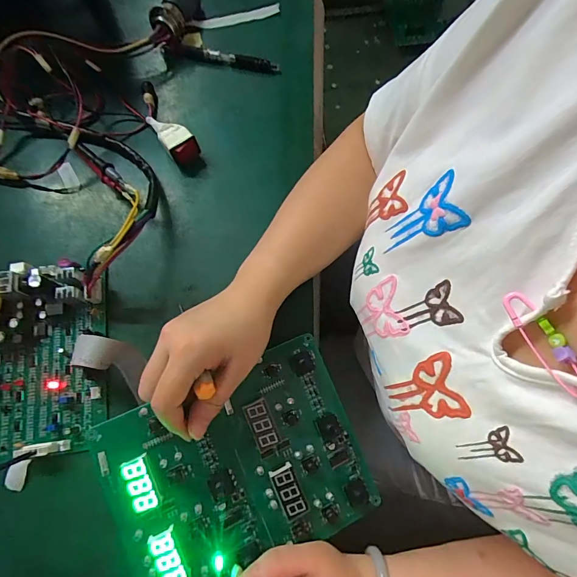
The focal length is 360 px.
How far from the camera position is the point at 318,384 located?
334 millimetres

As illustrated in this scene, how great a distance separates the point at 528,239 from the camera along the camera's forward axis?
7.46 inches

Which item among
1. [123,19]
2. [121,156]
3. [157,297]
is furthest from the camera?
[123,19]

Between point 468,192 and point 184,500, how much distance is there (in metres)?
0.31

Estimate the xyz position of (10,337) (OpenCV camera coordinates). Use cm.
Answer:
(-25.7, 4.5, 33.3)

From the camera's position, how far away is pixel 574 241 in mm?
172

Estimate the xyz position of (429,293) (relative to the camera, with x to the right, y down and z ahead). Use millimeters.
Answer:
(95, 3, 243)

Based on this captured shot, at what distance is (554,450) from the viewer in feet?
0.60

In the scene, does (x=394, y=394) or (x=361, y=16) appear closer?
(x=394, y=394)

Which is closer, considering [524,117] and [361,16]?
[524,117]

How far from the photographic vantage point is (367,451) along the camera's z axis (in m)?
0.51

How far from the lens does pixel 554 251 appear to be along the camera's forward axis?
18.1 centimetres

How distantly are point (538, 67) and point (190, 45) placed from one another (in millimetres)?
390

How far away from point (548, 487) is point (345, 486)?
0.574 feet

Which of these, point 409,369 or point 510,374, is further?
point 409,369

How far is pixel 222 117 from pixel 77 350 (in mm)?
294

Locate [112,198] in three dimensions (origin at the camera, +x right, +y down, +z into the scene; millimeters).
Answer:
(-190, -98, 391)

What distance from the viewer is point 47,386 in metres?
0.33

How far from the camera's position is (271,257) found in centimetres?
31.4

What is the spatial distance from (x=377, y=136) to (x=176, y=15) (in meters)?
0.29

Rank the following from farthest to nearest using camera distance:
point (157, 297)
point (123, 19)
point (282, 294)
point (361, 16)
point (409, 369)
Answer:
point (361, 16)
point (123, 19)
point (157, 297)
point (282, 294)
point (409, 369)

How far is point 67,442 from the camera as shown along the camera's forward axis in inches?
12.65
